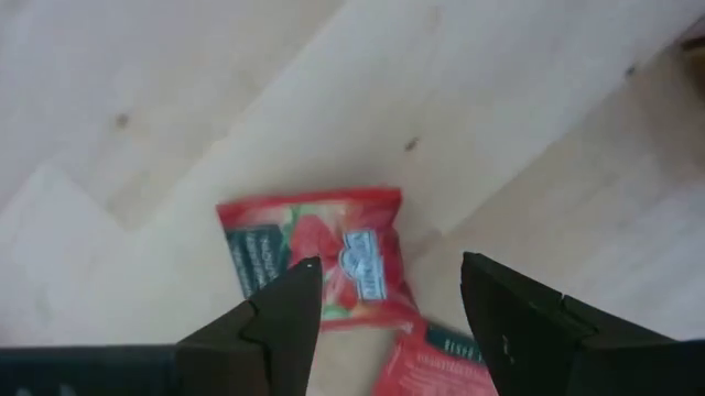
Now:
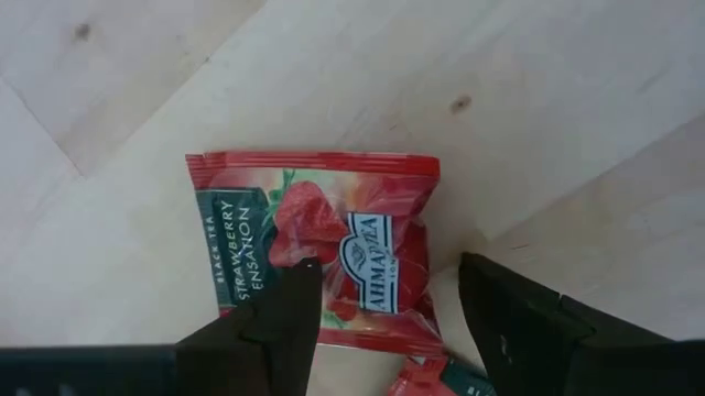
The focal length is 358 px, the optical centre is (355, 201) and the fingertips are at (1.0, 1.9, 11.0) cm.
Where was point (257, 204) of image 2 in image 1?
[274, 236]
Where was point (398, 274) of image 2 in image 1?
[383, 270]
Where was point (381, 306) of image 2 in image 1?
[374, 295]
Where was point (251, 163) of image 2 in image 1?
[265, 206]
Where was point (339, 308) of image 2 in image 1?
[344, 302]
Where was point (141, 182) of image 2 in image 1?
[178, 229]
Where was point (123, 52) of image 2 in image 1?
[155, 133]
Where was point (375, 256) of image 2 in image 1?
[365, 260]
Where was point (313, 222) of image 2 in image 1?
[317, 243]
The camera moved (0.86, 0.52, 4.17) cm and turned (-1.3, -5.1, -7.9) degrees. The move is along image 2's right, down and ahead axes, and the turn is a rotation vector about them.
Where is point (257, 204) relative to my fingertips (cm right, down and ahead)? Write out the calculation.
Match in image 1: (274, 236)
Lens distortion: small
With the camera's turn undone = (274, 236) rotated by (1.3, 5.1, 7.9) degrees = (304, 218)
Disparity in x = 304 - 257 = 47 px
Pixels from centre = 304 - 355 = -51 px
Depth = (focal length * move right - pixels from centre * move ahead) / disparity = (358 * 0.86 - (-51) * 4.17) / 47 = (307.88 - (-212.67)) / 47 = 520.55 / 47 = 11.1 cm
Right of the camera = (x - centre x) * depth / focal length = (257 - 355) * 11.1 / 358 = -3.0 cm
Down from the camera = (y - centre y) * depth / focal length = (204 - 201) * 11.1 / 358 = 0.1 cm
From the fingertips = (right, down, depth) - fingertips = (-3.0, 0.1, 11.1) - (1.0, 1.9, 11.0) = (-4.0, -1.8, 0.1) cm
Would the fingertips close on that exact spot? maybe
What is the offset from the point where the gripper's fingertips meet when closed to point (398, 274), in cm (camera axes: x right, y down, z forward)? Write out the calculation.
Match in image 1: (383, 270)
Lens distortion: small
With the camera's turn undone = (383, 270) rotated by (1.3, 5.1, 7.9) degrees = (406, 268)
Disparity in x = 406 - 398 = 8 px, too small to triangulate
Depth ~ 10.0 cm
Right of the camera = (x - centre x) * depth / focal length = (398 - 355) * 10.0 / 358 = 1.2 cm
Down from the camera = (y - centre y) * depth / focal length = (274 - 201) * 10.0 / 358 = 2.0 cm
From the fingertips = (right, down, depth) - fingertips = (1.2, 2.0, 10.0) - (1.0, 1.9, 11.0) = (0.2, 0.1, -1.0) cm
Would the fingertips close on that exact spot? yes
